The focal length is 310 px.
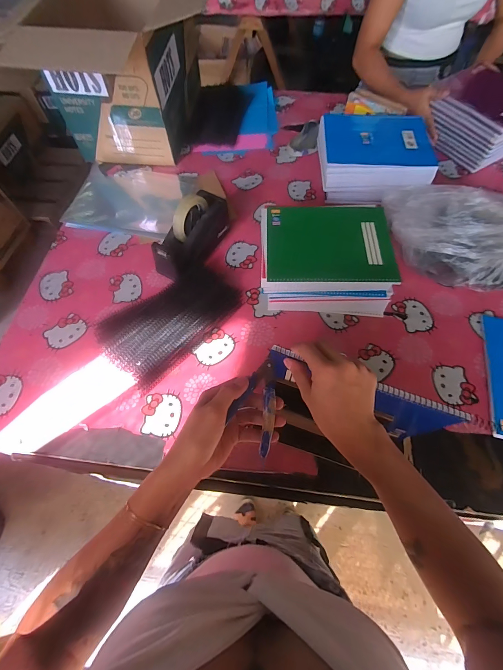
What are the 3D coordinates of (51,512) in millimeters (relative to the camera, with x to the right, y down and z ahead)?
(-851, 756, 1305)

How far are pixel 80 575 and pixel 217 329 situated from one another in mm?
434

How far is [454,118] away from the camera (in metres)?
0.852

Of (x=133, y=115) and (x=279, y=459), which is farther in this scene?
(x=133, y=115)

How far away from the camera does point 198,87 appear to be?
41.21 inches

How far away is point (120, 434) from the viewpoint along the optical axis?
0.558m

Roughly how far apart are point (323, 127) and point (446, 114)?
15.08 inches

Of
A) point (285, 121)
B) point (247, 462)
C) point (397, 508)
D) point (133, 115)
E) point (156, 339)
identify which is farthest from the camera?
point (285, 121)

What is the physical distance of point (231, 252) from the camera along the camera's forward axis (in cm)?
74.7

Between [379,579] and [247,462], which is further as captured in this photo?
[379,579]

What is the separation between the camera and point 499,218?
583 millimetres

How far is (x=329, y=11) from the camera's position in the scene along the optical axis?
1.599 meters

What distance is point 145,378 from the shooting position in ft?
1.958

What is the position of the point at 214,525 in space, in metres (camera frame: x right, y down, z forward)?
(-0.073, 0.376, 0.605)

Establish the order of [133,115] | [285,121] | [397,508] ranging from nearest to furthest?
1. [397,508]
2. [133,115]
3. [285,121]

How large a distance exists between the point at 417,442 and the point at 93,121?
3.543 ft

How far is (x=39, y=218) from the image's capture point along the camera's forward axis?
1865 millimetres

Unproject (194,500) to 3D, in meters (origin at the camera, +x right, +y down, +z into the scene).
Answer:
(-0.241, 0.699, 1.297)

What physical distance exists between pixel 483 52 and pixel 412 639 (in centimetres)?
202.8

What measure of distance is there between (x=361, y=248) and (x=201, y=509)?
120.1 cm

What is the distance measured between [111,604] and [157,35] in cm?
103.2

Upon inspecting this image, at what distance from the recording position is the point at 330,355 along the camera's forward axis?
1.129 feet

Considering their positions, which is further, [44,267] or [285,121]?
[285,121]
